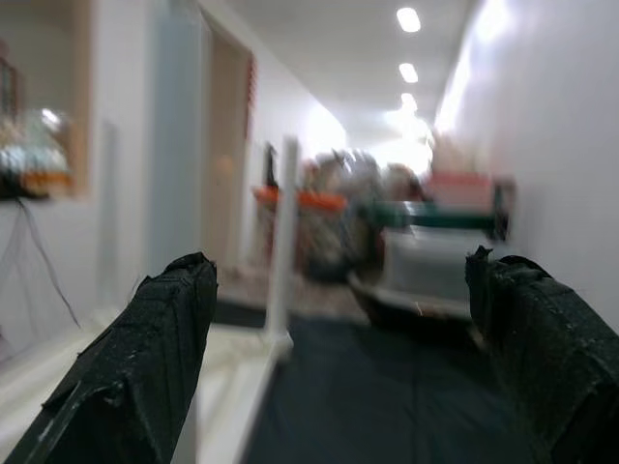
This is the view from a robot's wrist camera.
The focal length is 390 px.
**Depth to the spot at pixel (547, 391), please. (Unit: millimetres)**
About 71 mm

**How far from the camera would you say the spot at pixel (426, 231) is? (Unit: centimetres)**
About 91 cm

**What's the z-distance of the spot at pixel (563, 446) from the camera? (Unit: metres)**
About 0.07 m

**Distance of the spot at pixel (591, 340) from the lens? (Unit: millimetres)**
About 65 mm

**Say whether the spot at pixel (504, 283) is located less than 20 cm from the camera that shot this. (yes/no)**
Yes

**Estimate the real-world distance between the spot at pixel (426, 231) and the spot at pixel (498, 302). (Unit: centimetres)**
About 85 cm

